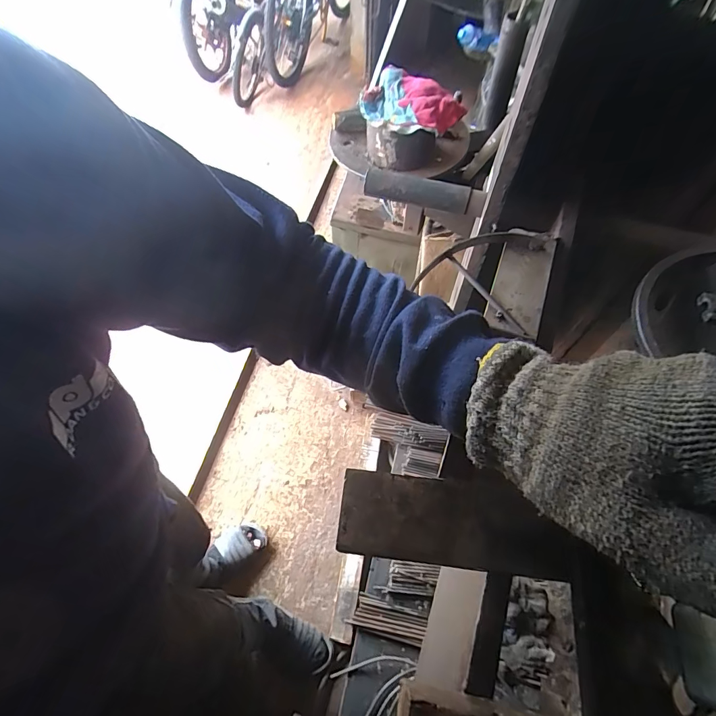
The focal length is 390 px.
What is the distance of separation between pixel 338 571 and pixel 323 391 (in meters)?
0.561

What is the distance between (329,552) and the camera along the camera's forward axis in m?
1.121

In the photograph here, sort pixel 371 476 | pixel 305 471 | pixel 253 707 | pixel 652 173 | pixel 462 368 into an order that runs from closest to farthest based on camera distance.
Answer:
pixel 462 368, pixel 371 476, pixel 652 173, pixel 253 707, pixel 305 471

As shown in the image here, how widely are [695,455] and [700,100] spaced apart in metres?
0.503

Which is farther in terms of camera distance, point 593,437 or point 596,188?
point 596,188

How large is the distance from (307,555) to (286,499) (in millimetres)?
170

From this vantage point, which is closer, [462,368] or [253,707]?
[462,368]

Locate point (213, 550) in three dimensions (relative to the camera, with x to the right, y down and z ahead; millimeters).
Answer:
(-398, 529, 1082)

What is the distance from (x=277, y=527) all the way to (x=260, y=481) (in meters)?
0.148

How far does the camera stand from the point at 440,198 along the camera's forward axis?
19.90 inches

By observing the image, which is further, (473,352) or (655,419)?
(473,352)

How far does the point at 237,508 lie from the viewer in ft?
3.907

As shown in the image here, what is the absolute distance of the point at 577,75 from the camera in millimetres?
404

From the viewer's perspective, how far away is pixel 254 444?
1.294 meters

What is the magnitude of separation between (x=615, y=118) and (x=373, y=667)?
0.896 metres

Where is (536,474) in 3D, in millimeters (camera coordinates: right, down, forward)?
(78, 51, 173)

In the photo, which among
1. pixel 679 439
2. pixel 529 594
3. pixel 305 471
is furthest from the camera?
pixel 305 471

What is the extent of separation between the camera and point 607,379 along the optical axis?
165 mm

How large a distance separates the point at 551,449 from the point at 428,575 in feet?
2.225

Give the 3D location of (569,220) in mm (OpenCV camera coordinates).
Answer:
(229, -149, 428)

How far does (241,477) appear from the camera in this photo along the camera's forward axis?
1238 mm

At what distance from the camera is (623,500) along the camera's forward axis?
147mm

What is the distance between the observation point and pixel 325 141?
81.35 inches
